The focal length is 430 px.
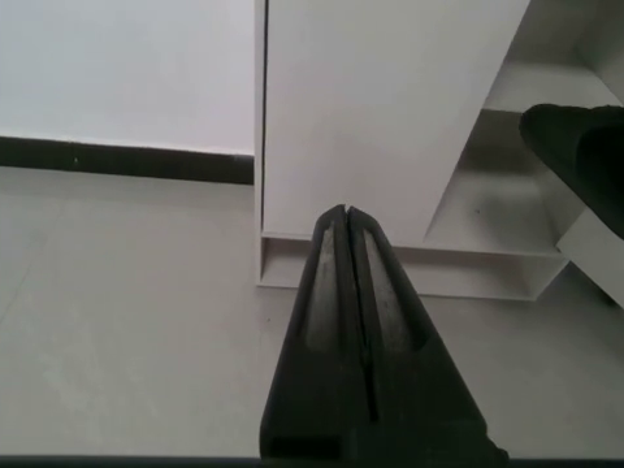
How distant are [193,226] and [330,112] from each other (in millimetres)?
359

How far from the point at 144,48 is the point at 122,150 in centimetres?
17.9

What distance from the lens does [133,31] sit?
584mm

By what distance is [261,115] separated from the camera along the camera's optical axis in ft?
1.377

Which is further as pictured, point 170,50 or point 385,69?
point 170,50

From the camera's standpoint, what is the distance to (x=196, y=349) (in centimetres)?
56.1

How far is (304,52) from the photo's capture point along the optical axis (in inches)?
14.88

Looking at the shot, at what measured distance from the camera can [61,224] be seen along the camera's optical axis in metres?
0.667

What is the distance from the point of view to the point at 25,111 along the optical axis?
0.661m

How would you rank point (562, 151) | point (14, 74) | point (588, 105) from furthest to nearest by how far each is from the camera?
point (14, 74) > point (588, 105) > point (562, 151)

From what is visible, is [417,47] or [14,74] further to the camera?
[14,74]

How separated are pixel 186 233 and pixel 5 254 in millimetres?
261

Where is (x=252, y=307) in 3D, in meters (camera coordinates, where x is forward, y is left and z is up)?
(0.612, 0.085, -0.106)

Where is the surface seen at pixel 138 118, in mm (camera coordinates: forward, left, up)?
(674, 275, 183)

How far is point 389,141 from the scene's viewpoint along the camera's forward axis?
1.466 feet

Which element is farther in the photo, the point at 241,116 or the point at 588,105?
the point at 241,116

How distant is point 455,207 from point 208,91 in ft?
1.333

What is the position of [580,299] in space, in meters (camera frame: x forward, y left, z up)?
(0.695, -0.444, -0.109)

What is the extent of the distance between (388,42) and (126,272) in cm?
48.0

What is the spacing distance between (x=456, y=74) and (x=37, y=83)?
0.602 m

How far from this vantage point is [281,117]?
0.423 metres

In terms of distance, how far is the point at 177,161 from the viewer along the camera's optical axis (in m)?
0.723

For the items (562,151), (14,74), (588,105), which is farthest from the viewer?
(14,74)
